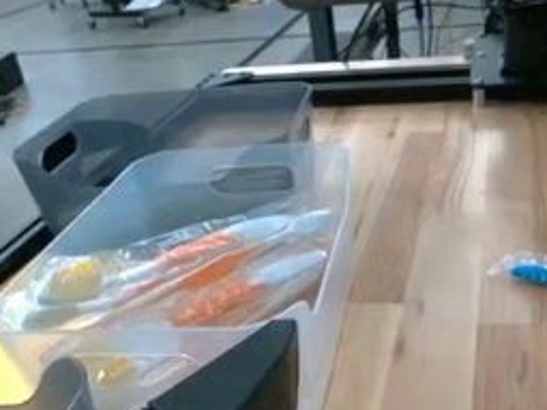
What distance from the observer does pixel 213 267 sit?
0.383 meters

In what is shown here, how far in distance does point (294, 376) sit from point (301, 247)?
319 mm

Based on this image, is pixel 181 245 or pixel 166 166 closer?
pixel 181 245

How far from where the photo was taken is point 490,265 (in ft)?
1.386

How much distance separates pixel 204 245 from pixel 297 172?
0.095 metres

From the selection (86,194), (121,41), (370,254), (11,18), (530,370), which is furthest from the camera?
(11,18)

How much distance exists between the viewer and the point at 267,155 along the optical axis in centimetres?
45.4

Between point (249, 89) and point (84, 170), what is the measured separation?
14.9 centimetres

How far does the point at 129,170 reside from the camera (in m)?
0.463

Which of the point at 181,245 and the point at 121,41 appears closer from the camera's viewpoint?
the point at 181,245

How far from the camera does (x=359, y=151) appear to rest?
25.20 inches

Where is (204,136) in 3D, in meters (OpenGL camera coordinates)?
(-0.056, 0.057, -0.609)

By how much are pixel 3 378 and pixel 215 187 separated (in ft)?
0.554

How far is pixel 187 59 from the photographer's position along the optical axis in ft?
13.692

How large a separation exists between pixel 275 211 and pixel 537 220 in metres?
0.181

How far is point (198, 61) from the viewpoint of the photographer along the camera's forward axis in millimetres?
4082

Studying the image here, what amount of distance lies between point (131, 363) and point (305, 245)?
156 millimetres

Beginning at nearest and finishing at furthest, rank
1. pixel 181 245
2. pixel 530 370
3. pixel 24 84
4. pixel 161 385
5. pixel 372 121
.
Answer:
pixel 161 385 < pixel 530 370 < pixel 181 245 < pixel 372 121 < pixel 24 84

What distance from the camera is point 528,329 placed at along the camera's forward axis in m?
0.359

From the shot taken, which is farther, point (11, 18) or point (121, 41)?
point (11, 18)

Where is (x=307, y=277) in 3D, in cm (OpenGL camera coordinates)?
(2.1, -4.4, -41.3)

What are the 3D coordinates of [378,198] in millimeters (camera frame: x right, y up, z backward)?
(83, 5, -541)

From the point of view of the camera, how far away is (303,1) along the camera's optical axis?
1800 millimetres
